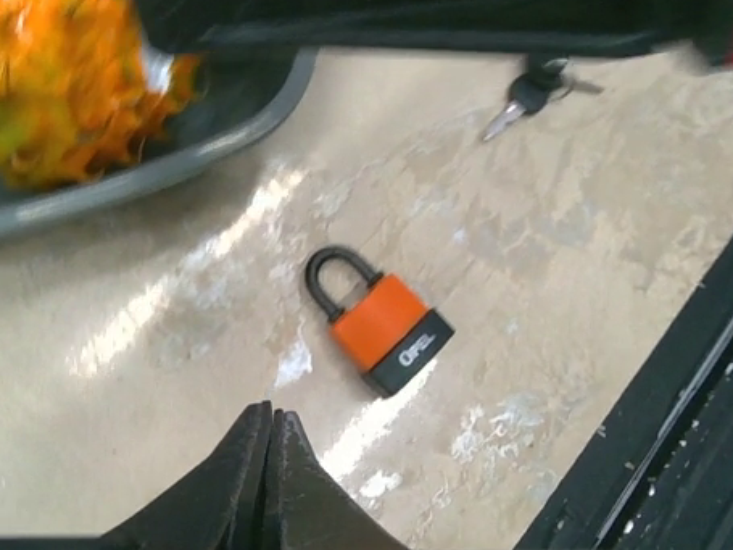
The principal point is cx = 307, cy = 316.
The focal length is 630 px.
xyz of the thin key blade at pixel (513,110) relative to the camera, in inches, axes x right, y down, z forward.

[4.5, -4.5, 13.6]

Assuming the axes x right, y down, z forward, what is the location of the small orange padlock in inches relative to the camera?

[1.5, 0.3, 11.1]

